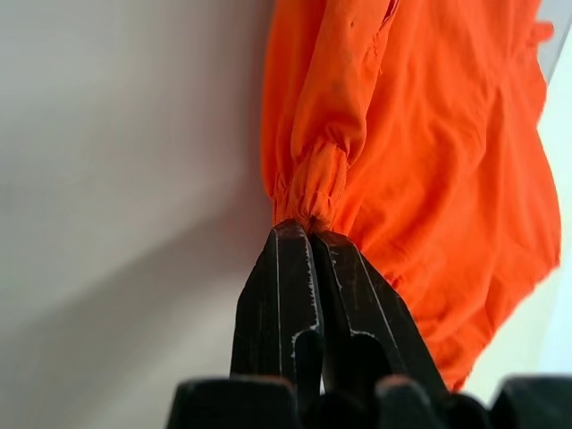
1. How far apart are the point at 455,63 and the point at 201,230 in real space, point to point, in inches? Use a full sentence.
Measured point to point, the point at 455,63 and the point at 201,230 are 5.9in apart.
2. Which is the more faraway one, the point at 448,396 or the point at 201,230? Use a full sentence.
Looking at the point at 448,396 and the point at 201,230, the one further back is the point at 201,230.
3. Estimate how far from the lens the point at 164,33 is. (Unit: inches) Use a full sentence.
The distance between the lens and the point at 164,33 is 3.9in.
